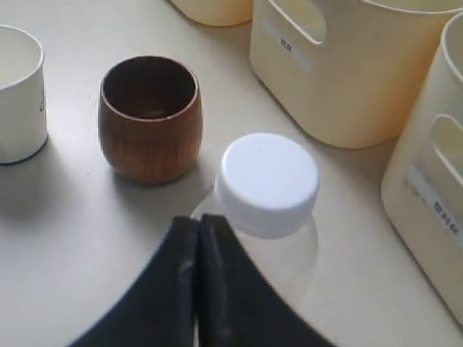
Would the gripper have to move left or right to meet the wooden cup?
left
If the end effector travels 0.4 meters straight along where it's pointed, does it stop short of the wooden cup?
no
